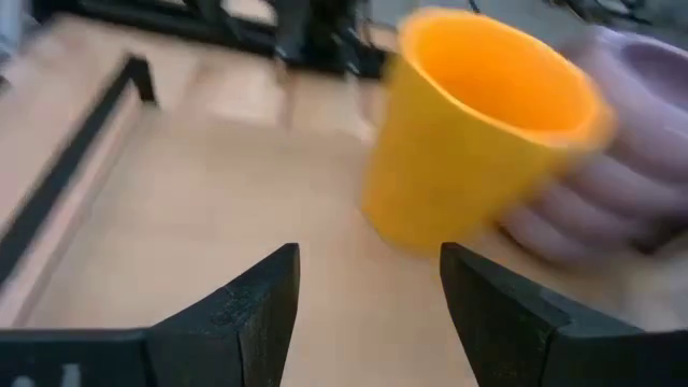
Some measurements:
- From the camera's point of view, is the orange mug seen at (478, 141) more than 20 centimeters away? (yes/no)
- No
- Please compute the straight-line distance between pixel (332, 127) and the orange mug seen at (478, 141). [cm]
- It comes to 36 centimeters.
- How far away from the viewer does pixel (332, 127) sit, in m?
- Around 0.47 meters.
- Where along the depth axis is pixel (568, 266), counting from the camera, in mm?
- That's 213 millimeters.
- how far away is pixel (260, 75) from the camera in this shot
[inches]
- Looks like 20 inches.
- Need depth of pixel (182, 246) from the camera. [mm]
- That's 169 millimeters.
